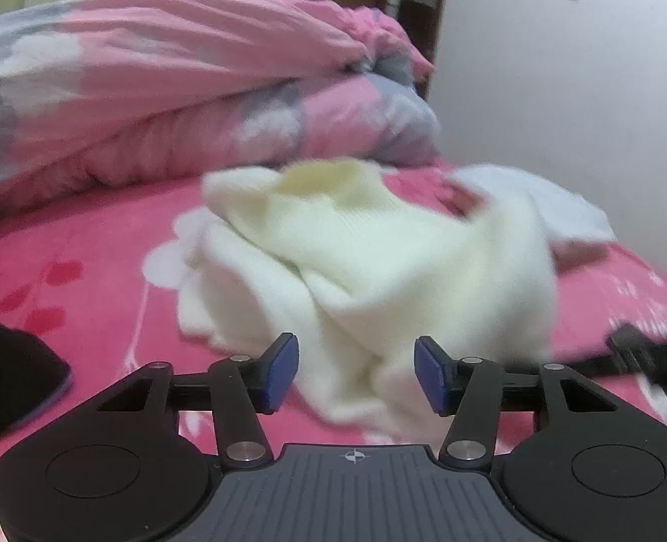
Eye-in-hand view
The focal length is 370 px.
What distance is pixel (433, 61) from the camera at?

Relative to the camera, pixel (433, 61) sits at a depth of 1.88m.

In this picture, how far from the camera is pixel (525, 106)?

The distance from the camera to pixel (525, 106) is 1.39m.

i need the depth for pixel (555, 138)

The camera's distance to pixel (555, 138) comes out to 1.29m.

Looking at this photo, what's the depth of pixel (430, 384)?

From the lens, pixel (430, 384) is about 0.11m away.

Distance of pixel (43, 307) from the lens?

Pixel (43, 307) has a depth from the camera of 0.28m.

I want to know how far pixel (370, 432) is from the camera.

The distance from the camera to pixel (370, 432) is 0.22m.

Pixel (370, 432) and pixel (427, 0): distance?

Going straight from pixel (370, 432) to pixel (427, 0) covers 3.22m.

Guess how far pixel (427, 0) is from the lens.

The distance between the lens and pixel (427, 0) is 2.37m.

